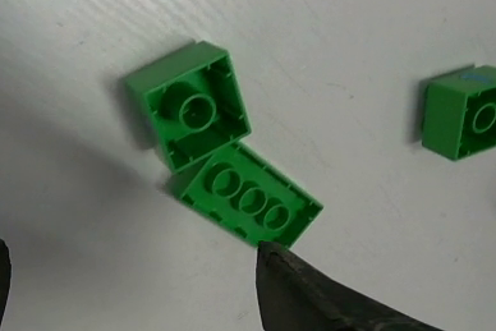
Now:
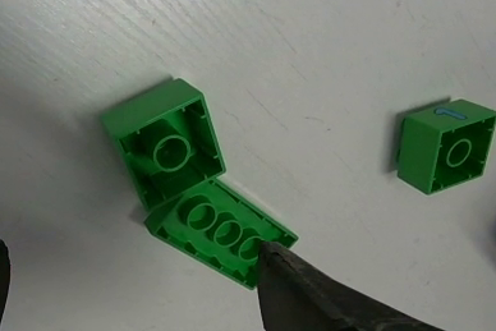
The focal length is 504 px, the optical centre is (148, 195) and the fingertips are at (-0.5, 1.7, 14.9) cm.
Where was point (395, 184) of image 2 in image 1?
[420, 155]
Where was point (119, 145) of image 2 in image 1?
[145, 102]
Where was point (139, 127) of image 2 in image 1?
[166, 84]
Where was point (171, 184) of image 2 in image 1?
[197, 146]
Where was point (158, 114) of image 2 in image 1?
[184, 72]
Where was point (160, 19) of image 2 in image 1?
out of view
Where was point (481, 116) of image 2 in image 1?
out of view
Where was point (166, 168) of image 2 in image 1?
[192, 128]
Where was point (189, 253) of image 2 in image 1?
[214, 221]
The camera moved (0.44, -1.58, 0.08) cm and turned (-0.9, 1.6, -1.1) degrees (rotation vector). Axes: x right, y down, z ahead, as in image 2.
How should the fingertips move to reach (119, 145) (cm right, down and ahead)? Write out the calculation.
Match in image 1: (145, 102)
Lens distortion: small
Corrected for the turn = (145, 102) rotated by (0.9, -1.6, 1.1) degrees = (133, 94)
Disparity in y = 94 - 145 = -51 px
Pixels from centre = 94 - 195 = -101 px
Depth = (focal length * move down - pixels from centre * move ahead) / disparity = (504 * (-1.58) - (-101) * 0.08) / (-51) = (-796.32 - (-8.08)) / (-51) = -788.24 / (-51) = 15.5 cm
Right of the camera = (x - centre x) * depth / focal length = (119 - 148) * 15.5 / 504 = -0.9 cm
Down from the camera = (y - centre y) * depth / focal length = (145 - 195) * 15.5 / 504 = -1.5 cm
Offset = (right, down, depth) - fingertips = (-0.9, -1.5, 15.5) - (-0.5, 1.7, 14.9) = (-0.4, -3.2, 0.6) cm
If I closed now, would that point be between the fingertips? no
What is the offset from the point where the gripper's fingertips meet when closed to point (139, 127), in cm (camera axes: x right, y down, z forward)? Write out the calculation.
Match in image 1: (166, 84)
Lens distortion: small
Corrected for the turn = (166, 84) rotated by (0.9, -1.6, 1.1) degrees = (154, 76)
Disparity in y = 76 - 127 = -51 px
Pixels from centre = 76 - 195 = -119 px
Depth = (focal length * move down - pixels from centre * move ahead) / disparity = (504 * (-1.58) - (-119) * 0.08) / (-51) = (-796.32 - (-9.52)) / (-51) = -786.8 / (-51) = 15.4 cm
Right of the camera = (x - centre x) * depth / focal length = (139 - 148) * 15.4 / 504 = -0.3 cm
Down from the camera = (y - centre y) * depth / focal length = (127 - 195) * 15.4 / 504 = -2.1 cm
Offset = (right, down, depth) - fingertips = (-0.3, -2.1, 15.4) - (-0.5, 1.7, 14.9) = (0.2, -3.8, 0.5) cm
If I closed now, would that point be between the fingertips? no
